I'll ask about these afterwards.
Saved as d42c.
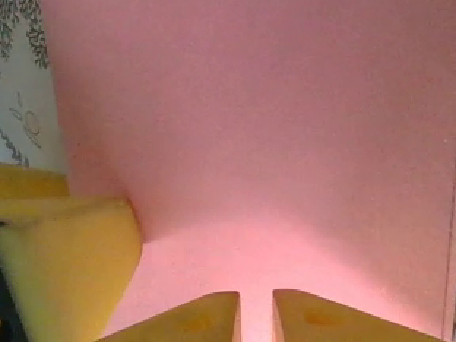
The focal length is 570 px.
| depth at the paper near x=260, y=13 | 3.9 inches |
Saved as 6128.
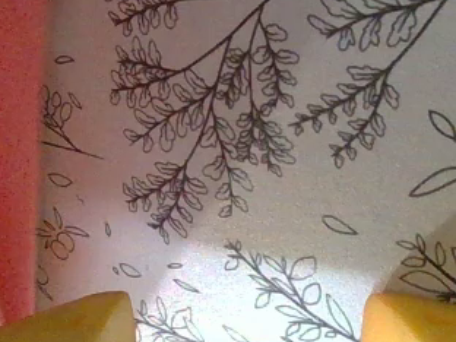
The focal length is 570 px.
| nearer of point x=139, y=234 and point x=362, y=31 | point x=362, y=31 |
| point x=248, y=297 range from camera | 4.2 inches |
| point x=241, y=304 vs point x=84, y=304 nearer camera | point x=84, y=304 |
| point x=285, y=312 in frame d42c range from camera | 3.3 inches |
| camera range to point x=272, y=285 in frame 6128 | 4.0 inches |
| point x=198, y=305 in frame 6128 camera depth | 4.5 inches |
